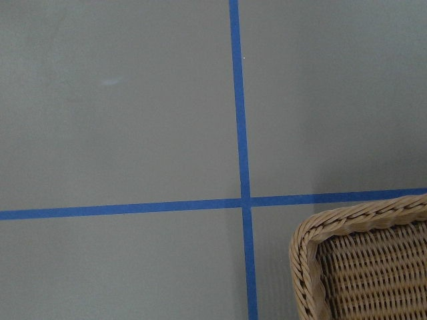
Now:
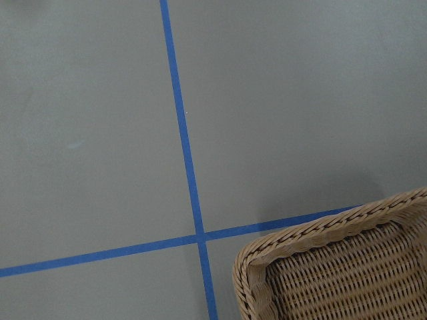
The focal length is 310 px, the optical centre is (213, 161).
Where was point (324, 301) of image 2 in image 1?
[379, 287]
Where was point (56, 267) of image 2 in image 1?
[82, 216]
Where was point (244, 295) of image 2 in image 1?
[301, 272]
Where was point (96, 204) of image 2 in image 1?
[131, 151]
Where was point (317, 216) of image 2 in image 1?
[381, 194]
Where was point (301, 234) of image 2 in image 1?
[376, 213]
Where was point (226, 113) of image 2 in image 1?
[290, 64]
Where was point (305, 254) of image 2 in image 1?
[364, 234]
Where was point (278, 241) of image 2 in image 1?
[347, 218]
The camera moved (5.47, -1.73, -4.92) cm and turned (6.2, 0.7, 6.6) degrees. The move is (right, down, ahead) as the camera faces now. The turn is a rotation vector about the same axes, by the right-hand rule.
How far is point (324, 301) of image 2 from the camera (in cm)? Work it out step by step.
Match in image 1: (379, 287)
Lens distortion: small
Corrected for the turn = (379, 287) rotated by (-6.2, -0.7, -6.6) degrees = (398, 306)
Parallax in x = 398 − 324 = 74 px
Pixels from centre = 398 − 213 = 185 px
Depth = (focal length × move right − pixels from centre × move ahead) / parallax = (310 × 5.47 − 185 × (-4.92)) / 74 = (1695.7 − (-910.2)) / 74 = 2605.9 / 74 = 35.2 cm
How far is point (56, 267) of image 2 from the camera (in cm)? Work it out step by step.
Match in image 1: (82, 216)
Lens distortion: small
Corrected for the turn = (82, 216) rotated by (-6.2, -0.7, -6.6) degrees = (83, 267)
Parallax in x = 83 − 56 = 27 px
Pixels from centre = 83 − 213 = -130 px
Depth = (focal length × move right − pixels from centre × move ahead) / parallax = (310 × 5.47 − (-130) × (-4.92)) / 27 = (1695.7 − 639.6) / 27 = 1056.1 / 27 = 39.1 cm
